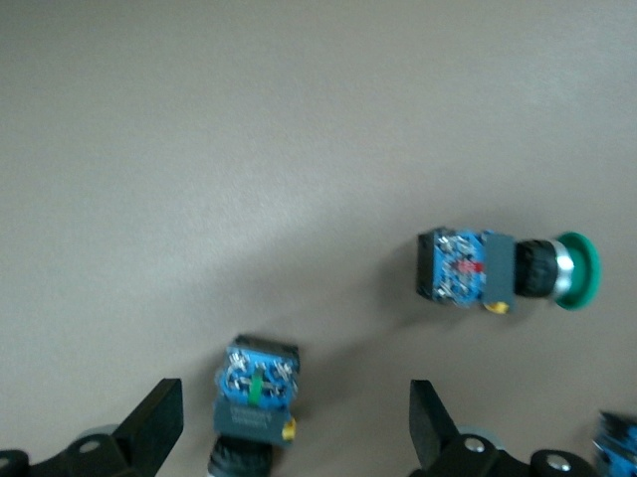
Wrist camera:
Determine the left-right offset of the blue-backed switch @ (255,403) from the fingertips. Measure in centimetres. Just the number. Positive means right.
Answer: -2.0
